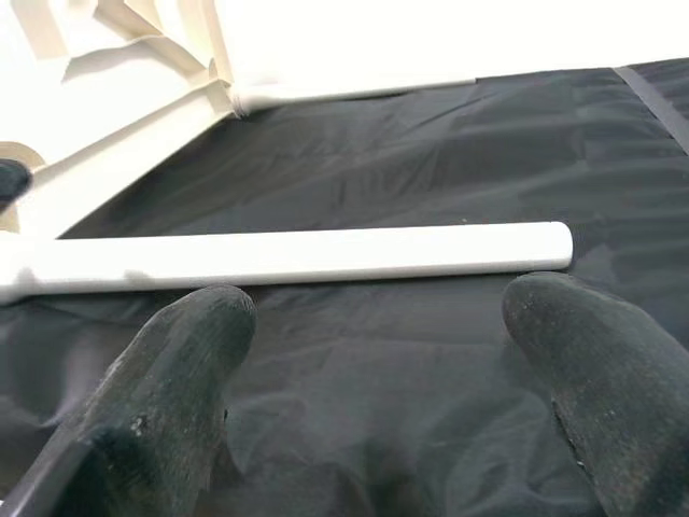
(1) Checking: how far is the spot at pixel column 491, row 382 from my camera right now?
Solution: 180 mm
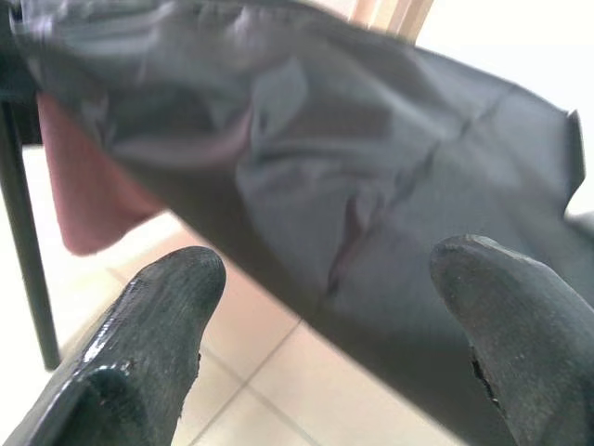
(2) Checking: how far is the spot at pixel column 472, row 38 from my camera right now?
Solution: 720 mm
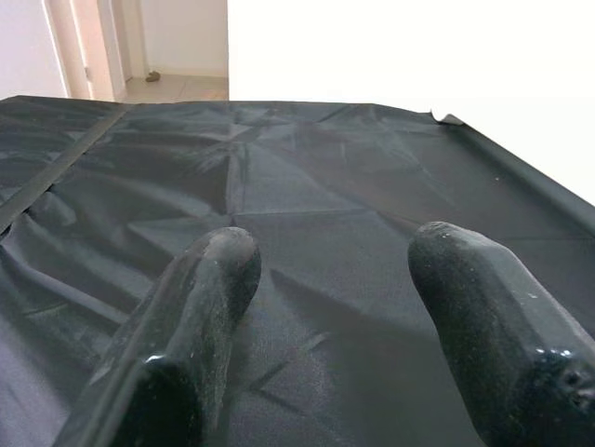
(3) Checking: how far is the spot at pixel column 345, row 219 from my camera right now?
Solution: 261 mm
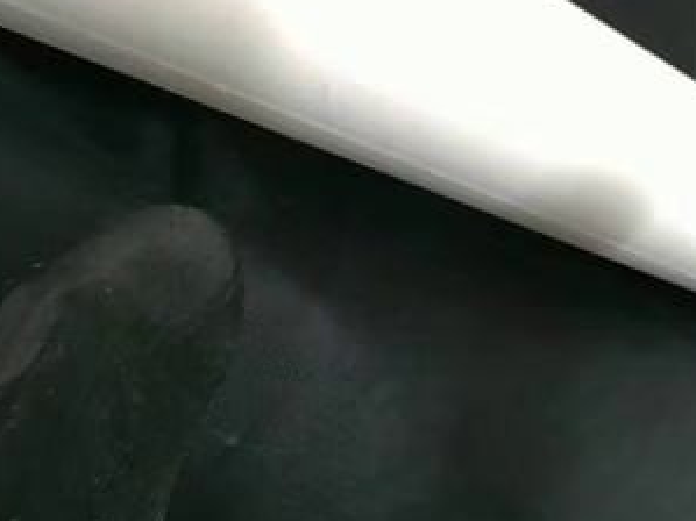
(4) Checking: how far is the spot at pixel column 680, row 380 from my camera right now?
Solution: 158 mm
